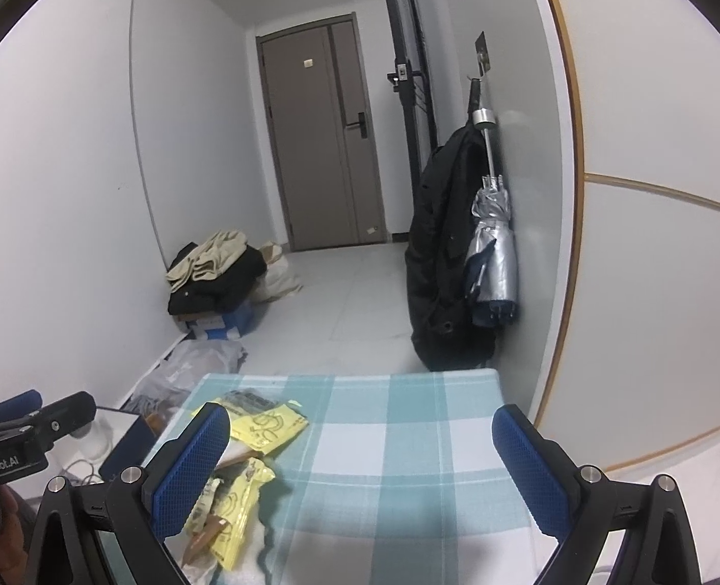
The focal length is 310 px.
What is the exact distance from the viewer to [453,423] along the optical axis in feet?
1.005

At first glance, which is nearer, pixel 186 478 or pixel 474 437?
pixel 186 478

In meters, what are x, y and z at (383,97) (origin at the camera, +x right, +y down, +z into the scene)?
(0.173, -1.461, 2.012)

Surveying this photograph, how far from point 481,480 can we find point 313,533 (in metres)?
0.160

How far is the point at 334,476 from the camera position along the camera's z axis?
26.9 cm

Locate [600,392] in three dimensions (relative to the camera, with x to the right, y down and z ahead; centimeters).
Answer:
(35.3, 14.0, 34.4)

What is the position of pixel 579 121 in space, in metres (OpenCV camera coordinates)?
(0.213, -0.174, 0.218)

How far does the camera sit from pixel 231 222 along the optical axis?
6.115 ft

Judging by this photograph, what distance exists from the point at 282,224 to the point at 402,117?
129.2 cm

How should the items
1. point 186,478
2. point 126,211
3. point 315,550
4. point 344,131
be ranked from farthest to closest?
point 344,131 → point 126,211 → point 315,550 → point 186,478

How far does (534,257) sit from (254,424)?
15.38 inches

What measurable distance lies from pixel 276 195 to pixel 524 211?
234.4 cm

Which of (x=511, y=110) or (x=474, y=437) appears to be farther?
(x=511, y=110)

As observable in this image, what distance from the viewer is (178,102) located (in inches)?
48.49

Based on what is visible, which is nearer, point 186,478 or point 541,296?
point 186,478

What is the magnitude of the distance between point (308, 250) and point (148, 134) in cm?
168.3

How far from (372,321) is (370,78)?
1.830 m

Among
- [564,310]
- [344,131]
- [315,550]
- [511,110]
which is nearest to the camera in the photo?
[315,550]

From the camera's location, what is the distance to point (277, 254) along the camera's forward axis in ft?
5.662

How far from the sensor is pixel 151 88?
1010 millimetres

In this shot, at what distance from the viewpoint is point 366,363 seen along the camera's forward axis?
3.644 ft

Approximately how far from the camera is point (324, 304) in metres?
1.605

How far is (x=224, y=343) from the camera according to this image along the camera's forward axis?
116.4cm
